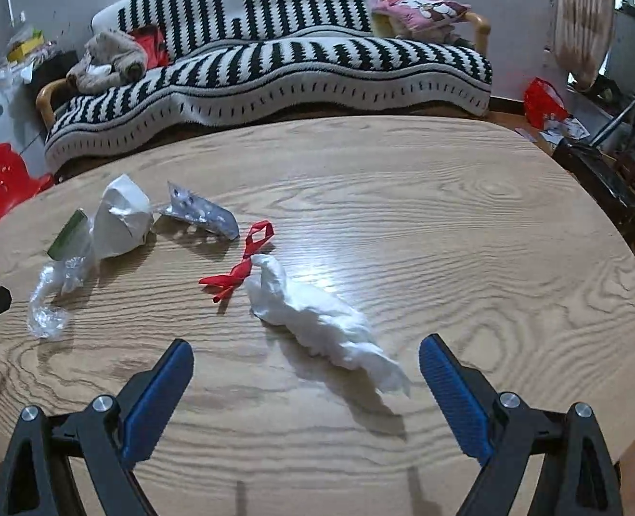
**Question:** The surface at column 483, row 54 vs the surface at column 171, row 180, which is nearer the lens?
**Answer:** the surface at column 171, row 180

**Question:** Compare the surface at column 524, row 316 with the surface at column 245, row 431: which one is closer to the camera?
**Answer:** the surface at column 245, row 431

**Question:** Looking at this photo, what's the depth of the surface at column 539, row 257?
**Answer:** 23.0 cm

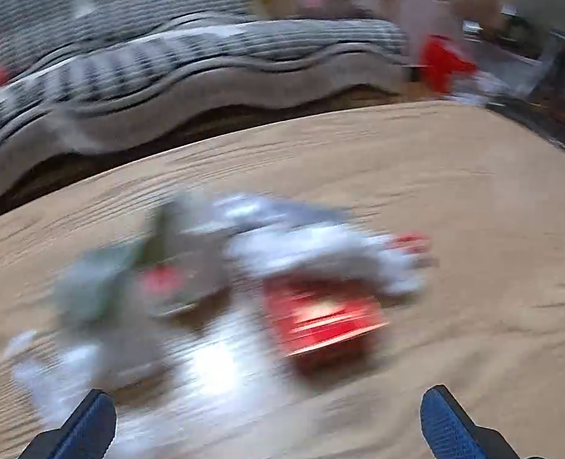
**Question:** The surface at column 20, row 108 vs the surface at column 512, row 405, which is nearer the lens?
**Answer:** the surface at column 512, row 405

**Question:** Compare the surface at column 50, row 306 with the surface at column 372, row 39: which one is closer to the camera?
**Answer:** the surface at column 50, row 306

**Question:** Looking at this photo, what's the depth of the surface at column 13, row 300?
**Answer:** 26.8 cm

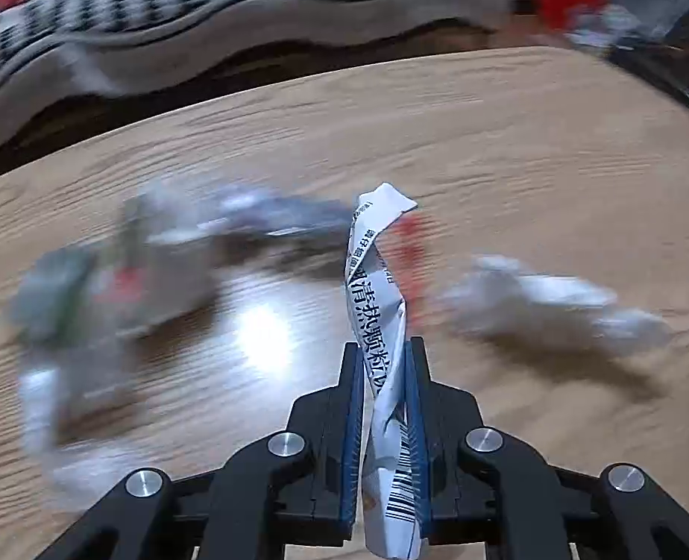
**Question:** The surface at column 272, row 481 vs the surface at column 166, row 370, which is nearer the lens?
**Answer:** the surface at column 272, row 481

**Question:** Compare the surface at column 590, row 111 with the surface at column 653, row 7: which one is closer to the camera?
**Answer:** the surface at column 590, row 111

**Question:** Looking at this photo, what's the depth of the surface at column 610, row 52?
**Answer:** 108.2 cm

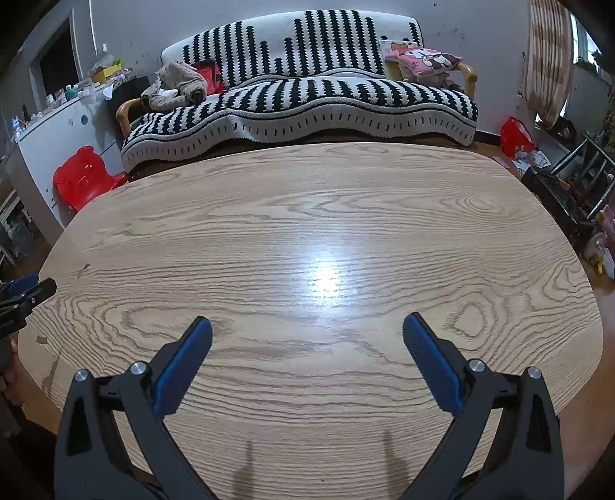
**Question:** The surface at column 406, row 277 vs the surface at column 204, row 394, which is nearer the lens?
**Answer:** the surface at column 204, row 394

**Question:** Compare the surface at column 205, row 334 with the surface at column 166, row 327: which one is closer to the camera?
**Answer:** the surface at column 205, row 334

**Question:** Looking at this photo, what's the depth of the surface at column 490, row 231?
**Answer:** 25.6 cm

